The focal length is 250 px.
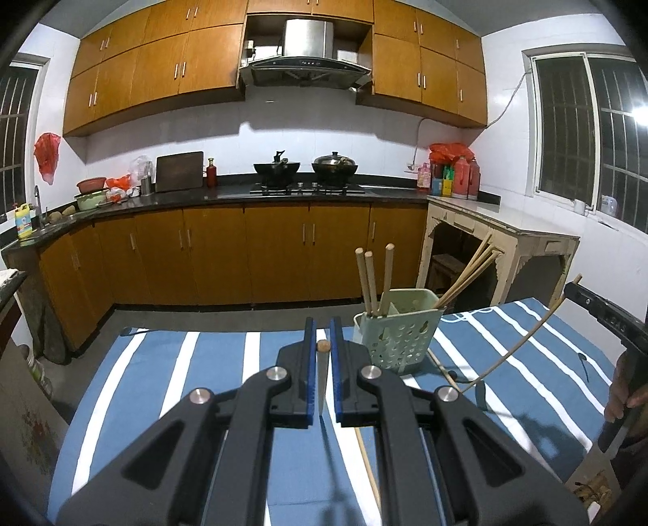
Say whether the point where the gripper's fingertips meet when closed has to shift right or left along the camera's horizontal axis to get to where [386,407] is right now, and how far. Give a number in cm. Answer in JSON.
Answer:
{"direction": "right", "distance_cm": 1.8}

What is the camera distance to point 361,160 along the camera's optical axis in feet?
6.198

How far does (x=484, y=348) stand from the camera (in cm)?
43.9

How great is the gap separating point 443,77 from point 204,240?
209.7cm

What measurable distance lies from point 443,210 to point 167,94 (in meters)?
1.924

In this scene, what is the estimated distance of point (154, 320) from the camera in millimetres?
1382

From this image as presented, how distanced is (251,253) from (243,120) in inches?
41.67

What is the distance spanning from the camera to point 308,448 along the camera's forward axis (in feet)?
0.856

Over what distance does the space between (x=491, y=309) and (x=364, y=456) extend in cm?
55.6

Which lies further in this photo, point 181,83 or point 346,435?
point 181,83

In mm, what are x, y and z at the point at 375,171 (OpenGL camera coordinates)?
(433, 769, -1945)

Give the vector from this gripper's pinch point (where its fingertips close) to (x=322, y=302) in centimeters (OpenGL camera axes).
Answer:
(-0.8, -23.9, -160.7)

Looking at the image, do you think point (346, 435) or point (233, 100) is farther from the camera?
point (233, 100)

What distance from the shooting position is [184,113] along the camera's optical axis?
1472 millimetres

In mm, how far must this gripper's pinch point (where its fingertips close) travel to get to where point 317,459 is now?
243

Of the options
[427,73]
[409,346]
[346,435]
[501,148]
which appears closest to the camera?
[346,435]

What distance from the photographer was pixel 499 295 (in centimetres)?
90.9

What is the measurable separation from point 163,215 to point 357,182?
1.462m

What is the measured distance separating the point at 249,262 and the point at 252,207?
13.51 inches

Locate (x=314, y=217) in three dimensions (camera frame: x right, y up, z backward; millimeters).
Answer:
(-54, 270, -1440)

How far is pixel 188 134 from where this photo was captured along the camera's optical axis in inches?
61.08

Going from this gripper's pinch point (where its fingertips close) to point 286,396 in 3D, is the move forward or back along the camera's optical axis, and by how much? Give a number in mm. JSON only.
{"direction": "back", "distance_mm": 60}

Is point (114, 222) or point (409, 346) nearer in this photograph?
point (409, 346)

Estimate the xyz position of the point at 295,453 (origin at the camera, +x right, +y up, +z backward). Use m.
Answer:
(-0.036, -0.245, -0.251)

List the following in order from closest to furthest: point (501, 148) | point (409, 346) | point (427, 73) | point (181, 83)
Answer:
point (409, 346), point (181, 83), point (427, 73), point (501, 148)

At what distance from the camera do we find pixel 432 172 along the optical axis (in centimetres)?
192.3

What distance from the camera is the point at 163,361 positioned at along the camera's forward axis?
366 mm
